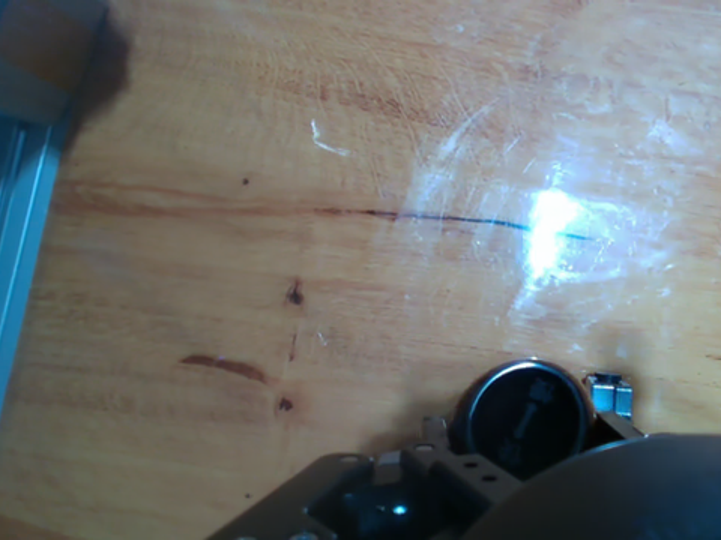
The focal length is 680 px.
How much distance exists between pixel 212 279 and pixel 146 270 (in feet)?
0.160

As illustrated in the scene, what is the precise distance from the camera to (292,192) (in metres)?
0.468

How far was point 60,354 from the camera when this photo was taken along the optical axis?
496 mm

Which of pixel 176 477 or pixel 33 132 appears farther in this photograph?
pixel 33 132

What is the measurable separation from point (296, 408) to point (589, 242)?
22.2 cm

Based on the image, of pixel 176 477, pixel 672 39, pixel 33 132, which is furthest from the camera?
pixel 33 132

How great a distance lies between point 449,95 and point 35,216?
1.009ft

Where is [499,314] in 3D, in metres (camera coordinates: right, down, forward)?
(0.090, 0.029, 0.436)

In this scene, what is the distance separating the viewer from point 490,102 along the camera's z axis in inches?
17.46

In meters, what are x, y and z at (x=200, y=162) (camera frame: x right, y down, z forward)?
(-0.111, -0.075, 0.482)

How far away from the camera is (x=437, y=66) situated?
452mm

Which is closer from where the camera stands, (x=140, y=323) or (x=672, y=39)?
(x=672, y=39)

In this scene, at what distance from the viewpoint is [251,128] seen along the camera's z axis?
18.74 inches

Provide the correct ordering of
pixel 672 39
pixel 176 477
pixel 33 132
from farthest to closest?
pixel 33 132 → pixel 176 477 → pixel 672 39

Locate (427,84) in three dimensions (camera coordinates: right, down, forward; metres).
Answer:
(0.045, -0.124, 0.453)

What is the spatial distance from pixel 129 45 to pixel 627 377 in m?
0.409

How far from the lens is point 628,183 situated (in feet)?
1.389

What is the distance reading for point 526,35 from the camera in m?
0.441

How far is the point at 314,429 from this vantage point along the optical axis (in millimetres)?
457

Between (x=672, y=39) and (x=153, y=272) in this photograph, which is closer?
(x=672, y=39)

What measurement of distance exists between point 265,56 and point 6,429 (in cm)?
32.1

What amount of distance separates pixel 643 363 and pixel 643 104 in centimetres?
16.5

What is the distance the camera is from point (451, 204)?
1.462ft
